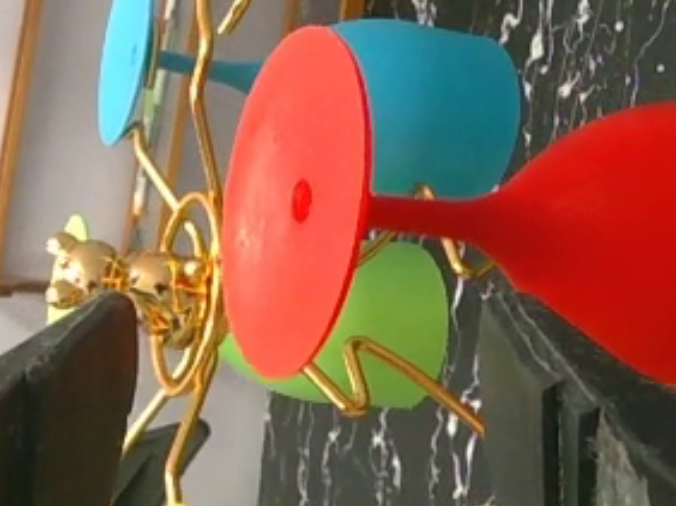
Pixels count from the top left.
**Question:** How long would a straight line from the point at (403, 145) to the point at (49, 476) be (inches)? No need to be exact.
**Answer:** 12 inches

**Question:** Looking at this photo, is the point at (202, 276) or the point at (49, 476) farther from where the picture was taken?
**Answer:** the point at (202, 276)

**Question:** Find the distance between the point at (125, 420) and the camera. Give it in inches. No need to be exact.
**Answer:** 6 inches

